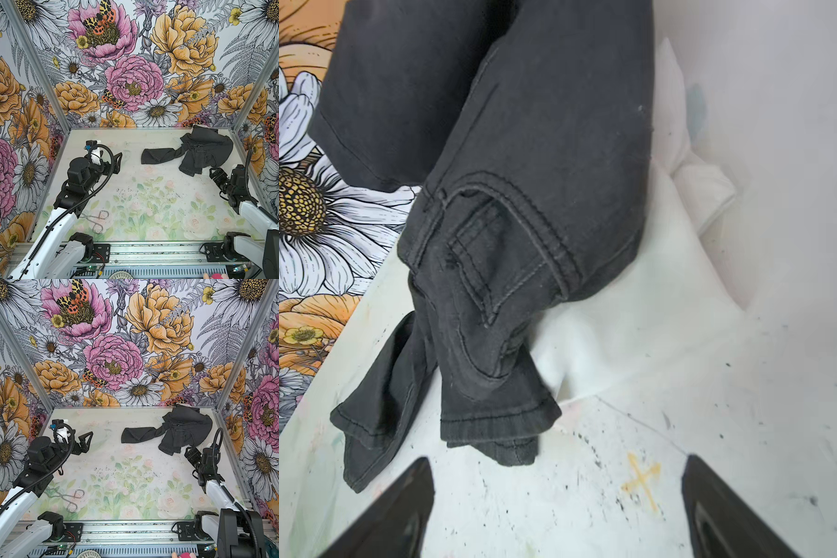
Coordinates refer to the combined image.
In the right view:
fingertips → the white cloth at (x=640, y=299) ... 3.4 inches.
